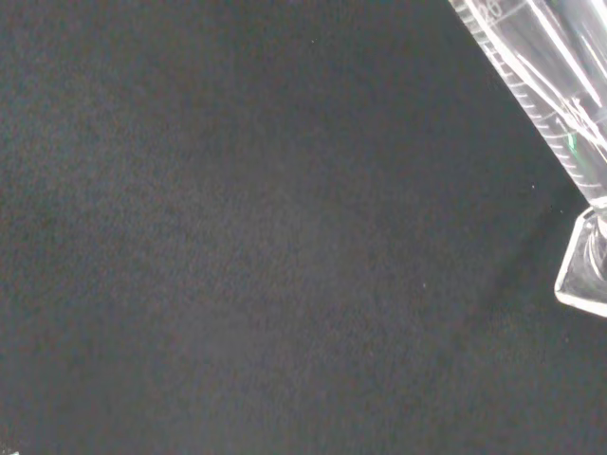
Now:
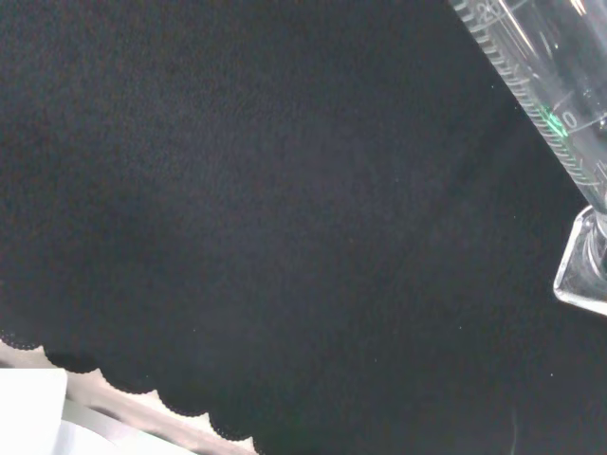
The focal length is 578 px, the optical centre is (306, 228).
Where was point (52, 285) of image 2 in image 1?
[38, 383]
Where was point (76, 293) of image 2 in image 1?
[61, 394]
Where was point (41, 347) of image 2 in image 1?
out of view
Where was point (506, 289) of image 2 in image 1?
[561, 431]
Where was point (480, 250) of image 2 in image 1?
[526, 378]
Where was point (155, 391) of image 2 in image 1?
out of view
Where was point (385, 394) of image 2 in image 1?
out of view
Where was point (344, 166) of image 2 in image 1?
[364, 265]
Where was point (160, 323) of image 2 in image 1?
[148, 439]
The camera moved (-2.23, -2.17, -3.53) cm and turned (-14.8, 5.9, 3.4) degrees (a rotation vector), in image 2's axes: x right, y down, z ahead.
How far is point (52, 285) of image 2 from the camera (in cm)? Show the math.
In image 1: (38, 383)
Lens distortion: small
Without the rotation = (38, 383) rotated by (14.8, -5.9, -3.4) degrees = (-20, 252)
Parallax in x = -20 - 52 = -72 px
Pixels from centre = -20 - 306 = -326 px
Depth = (focal length × move right - pixels from centre × move ahead) / parallax = (578 × (-2.23) - (-326) × (-3.53)) / (-72) = (-1288.94 - 1150.78) / (-72) = -2439.72 / (-72) = 33.9 cm
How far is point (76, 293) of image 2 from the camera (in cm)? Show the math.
In image 1: (61, 394)
Lens distortion: small
Without the rotation = (61, 394) rotated by (14.8, -5.9, -3.4) degrees = (6, 260)
Parallax in x = 6 - 76 = -70 px
Pixels from centre = 6 - 306 = -300 px
Depth = (focal length × move right - pixels from centre × move ahead) / parallax = (578 × (-2.23) - (-300) × (-3.53)) / (-70) = (-1288.94 - 1059) / (-70) = -2347.94 / (-70) = 33.5 cm
